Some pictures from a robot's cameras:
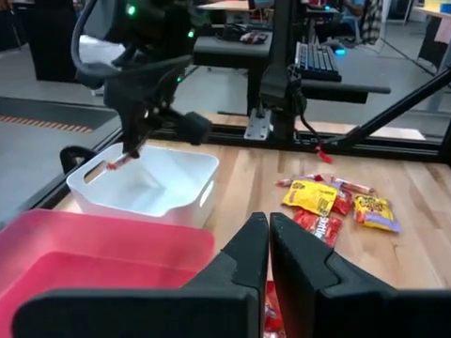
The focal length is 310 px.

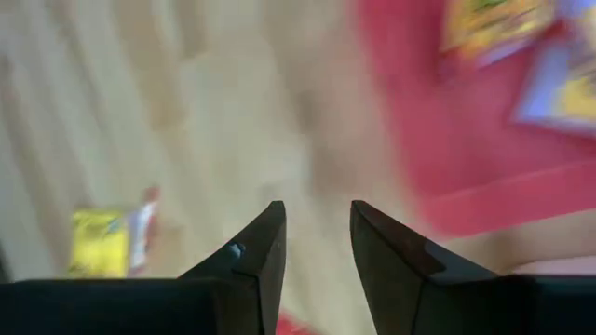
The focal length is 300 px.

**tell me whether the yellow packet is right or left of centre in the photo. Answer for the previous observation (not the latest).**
Right

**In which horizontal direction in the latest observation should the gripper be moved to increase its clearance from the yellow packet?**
Right

